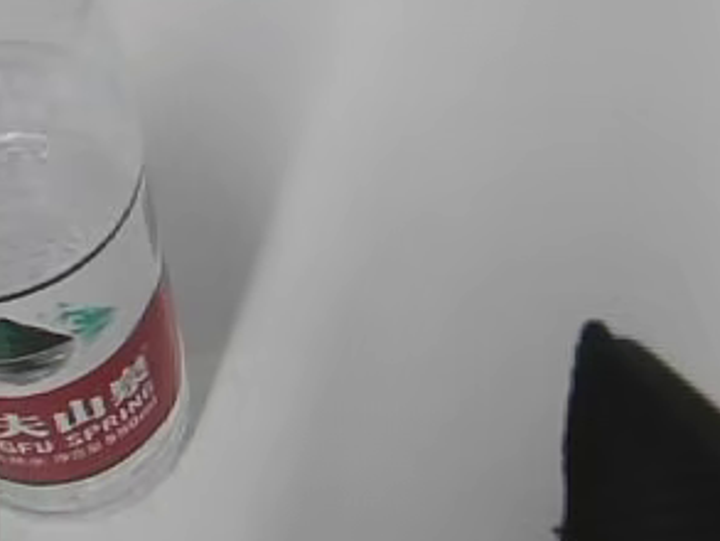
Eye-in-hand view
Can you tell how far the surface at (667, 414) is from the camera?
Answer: 0.104 m.
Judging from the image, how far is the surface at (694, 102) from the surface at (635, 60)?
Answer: 0.025 m.
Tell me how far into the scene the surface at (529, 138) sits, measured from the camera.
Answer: 0.403 m.
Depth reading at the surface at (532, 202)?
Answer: 0.390 m.
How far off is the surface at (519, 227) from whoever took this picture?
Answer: 0.385 m.
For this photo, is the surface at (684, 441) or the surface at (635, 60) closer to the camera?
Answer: The surface at (684, 441).
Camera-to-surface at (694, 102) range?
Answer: 0.412 m.
